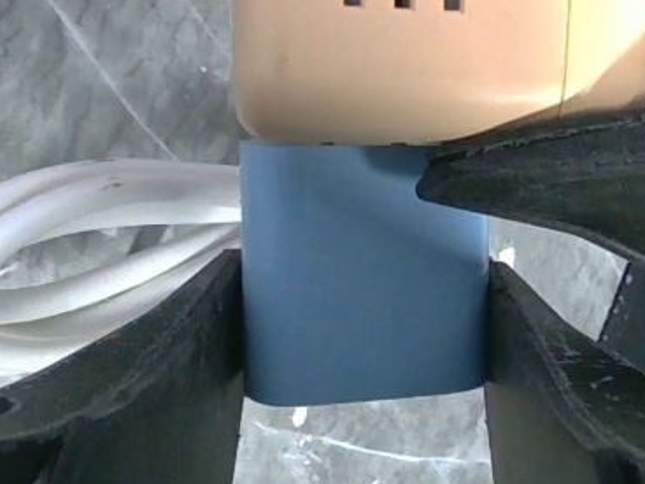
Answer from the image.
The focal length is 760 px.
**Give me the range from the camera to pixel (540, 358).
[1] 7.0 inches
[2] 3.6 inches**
2

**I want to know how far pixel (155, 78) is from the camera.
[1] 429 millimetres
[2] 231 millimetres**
2

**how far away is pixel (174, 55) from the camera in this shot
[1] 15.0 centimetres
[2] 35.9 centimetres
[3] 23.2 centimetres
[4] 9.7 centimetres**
3

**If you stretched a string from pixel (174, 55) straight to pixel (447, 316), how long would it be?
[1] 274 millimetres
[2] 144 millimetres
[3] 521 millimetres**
2

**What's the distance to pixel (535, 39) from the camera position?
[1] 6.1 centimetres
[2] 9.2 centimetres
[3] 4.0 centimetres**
2

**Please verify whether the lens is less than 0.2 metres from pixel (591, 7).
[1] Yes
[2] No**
1

